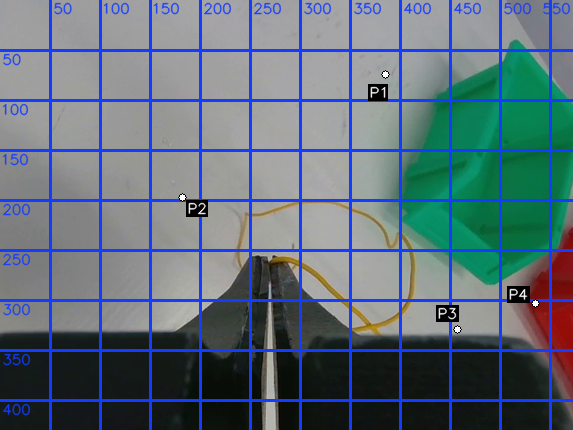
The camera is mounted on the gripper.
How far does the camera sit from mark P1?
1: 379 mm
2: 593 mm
1: 379 mm
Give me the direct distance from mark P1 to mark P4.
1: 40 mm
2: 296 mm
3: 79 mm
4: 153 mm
2: 296 mm
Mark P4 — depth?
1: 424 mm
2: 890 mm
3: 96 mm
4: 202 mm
1: 424 mm
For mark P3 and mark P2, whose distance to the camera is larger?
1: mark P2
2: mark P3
2: mark P3
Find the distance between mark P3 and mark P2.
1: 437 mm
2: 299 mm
2: 299 mm
